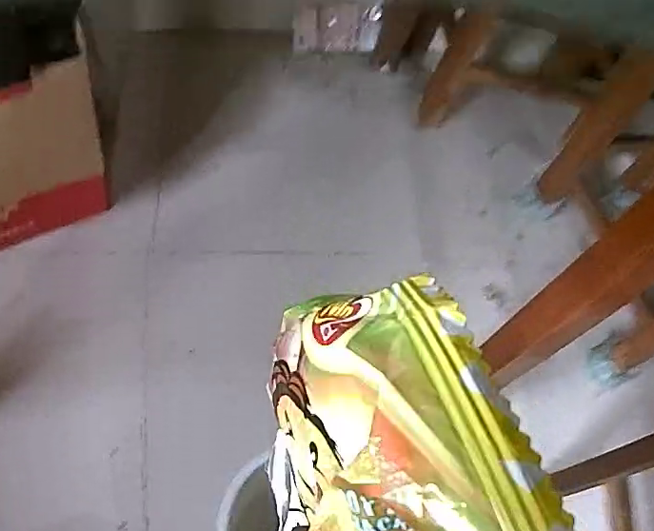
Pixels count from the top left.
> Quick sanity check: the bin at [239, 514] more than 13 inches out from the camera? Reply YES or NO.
YES
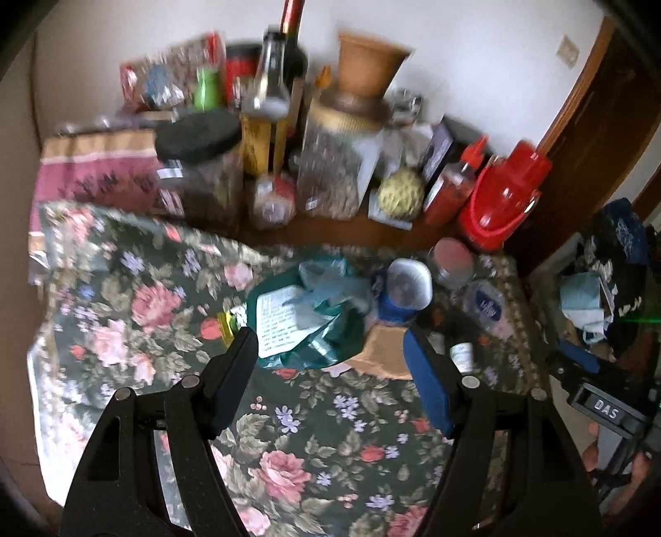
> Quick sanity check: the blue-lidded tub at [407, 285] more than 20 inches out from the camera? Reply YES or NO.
NO
